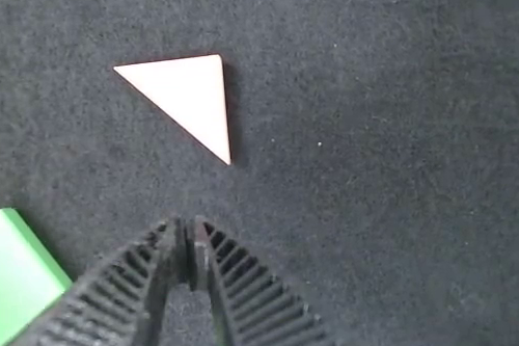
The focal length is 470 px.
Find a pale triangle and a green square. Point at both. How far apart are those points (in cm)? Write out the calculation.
Pale triangle: pixel (187, 86), depth ≈ 16.1 cm
Green square: pixel (0, 278), depth ≈ 15.8 cm
Offset in the image plane ≈ 9.0 cm
Depth offset = 16.1 − 15.8 = 0.3 cm
Straight-line distance = √(offset in the image plane² + depth offset²) = √(9.0² + 0.3²) = 9.0 cm
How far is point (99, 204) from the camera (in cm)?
16.5
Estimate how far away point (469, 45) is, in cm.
15.6
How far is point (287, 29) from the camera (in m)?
0.160
